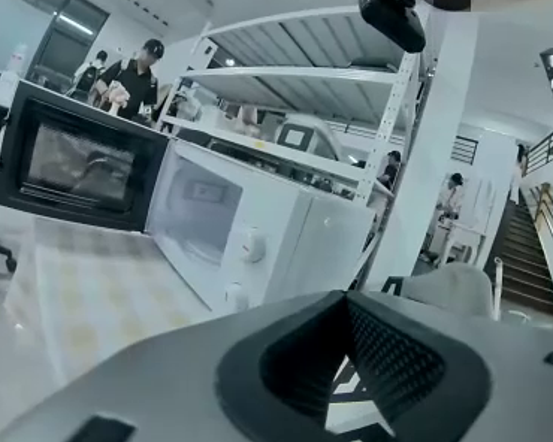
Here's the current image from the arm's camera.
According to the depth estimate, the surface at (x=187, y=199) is 61.5 centimeters from the camera.
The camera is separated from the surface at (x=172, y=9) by 271.3 centimeters.
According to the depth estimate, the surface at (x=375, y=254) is 115.6 centimeters from the camera.
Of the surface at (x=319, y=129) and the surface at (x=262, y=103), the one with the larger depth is the surface at (x=262, y=103).
